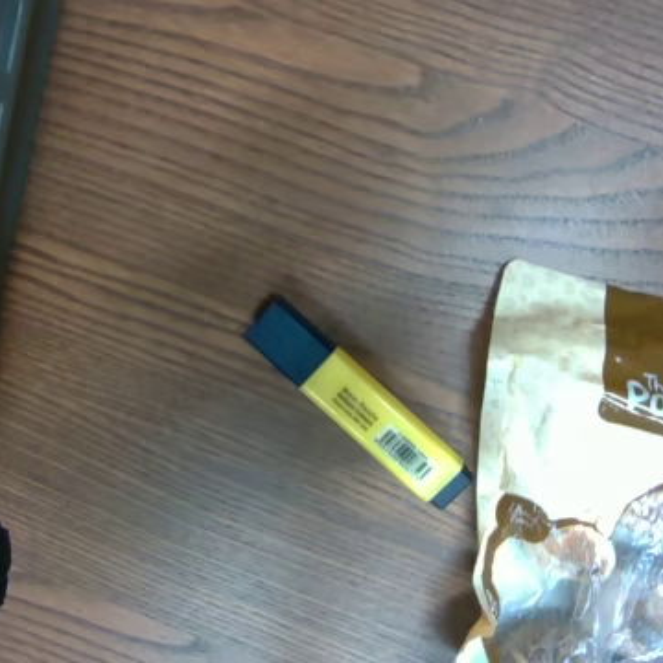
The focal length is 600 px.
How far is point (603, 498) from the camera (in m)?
0.239
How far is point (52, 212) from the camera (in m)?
0.269
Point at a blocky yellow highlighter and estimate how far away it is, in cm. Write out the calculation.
Position in the image: (312, 361)
Edges: (260, 314), (458, 493)
Size in the image = sqrt((458 - 260)^2 + (493 - 314)^2) = 267 px
True size ≈ 11.4 cm
Distance = focal length * true size / size in the image = 600 * 11.4 / 267 = 25.6 cm
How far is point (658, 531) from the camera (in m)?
0.239
